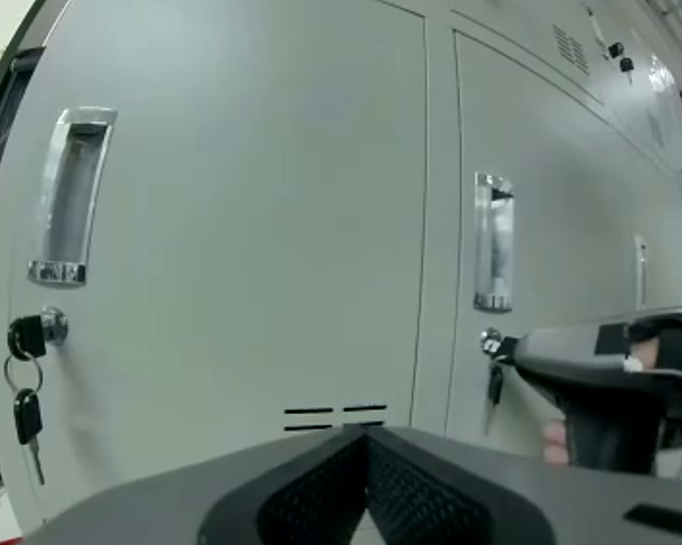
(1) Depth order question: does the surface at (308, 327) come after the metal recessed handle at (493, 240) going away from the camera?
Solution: No
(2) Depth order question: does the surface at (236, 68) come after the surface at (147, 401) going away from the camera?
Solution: Yes
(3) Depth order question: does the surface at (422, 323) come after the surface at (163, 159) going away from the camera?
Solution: Yes
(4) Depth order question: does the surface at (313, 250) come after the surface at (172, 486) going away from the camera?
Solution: Yes
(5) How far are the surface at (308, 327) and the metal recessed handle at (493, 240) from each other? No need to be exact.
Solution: The 3D distance between the surface at (308, 327) and the metal recessed handle at (493, 240) comes to 6 inches.
